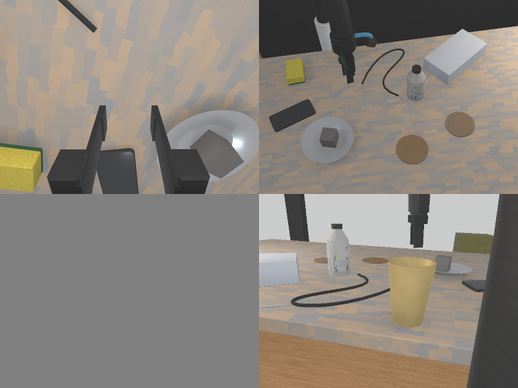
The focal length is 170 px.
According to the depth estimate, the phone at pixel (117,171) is 12.4 inches from the camera.
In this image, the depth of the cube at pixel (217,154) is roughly 9.7 inches.
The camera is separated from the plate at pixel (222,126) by 10.9 inches.
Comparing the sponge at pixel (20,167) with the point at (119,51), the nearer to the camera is the point at (119,51).
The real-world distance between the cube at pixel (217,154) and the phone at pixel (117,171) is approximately 6.7 inches.
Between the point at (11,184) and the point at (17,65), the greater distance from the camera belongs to the point at (11,184).
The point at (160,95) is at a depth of 9.8 inches.
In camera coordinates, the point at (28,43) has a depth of 8.1 inches.
